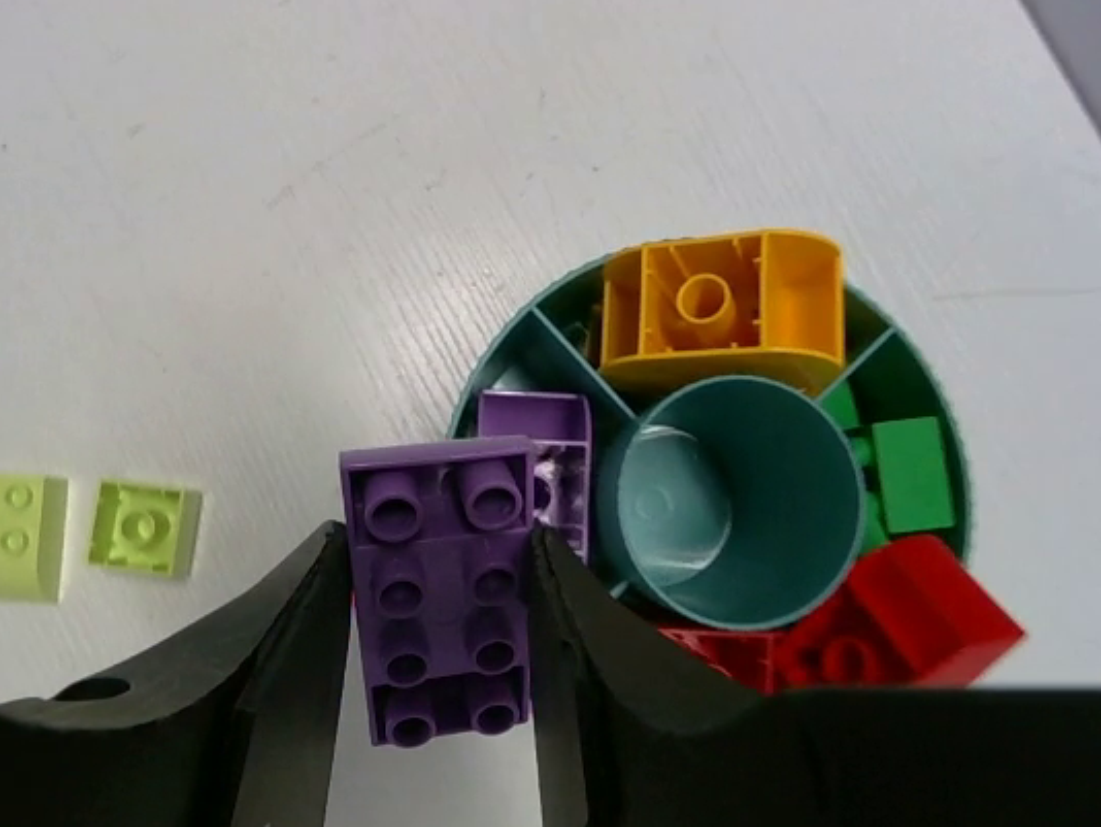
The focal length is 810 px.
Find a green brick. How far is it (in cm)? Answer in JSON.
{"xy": [910, 446], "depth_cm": 22.7}
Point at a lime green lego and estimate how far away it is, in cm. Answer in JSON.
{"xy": [7, 543], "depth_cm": 28.8}
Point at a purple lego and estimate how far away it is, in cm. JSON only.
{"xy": [438, 514], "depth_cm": 13.7}
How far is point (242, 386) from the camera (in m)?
0.314
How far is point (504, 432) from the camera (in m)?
0.211
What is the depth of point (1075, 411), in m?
0.324
